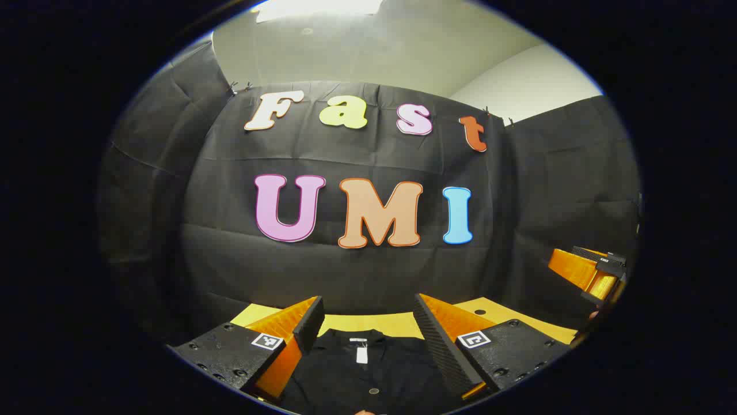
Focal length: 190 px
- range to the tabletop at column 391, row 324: 540 mm
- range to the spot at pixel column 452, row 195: 714 mm
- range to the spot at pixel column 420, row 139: 754 mm
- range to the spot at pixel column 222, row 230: 580 mm
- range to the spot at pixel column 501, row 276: 668 mm
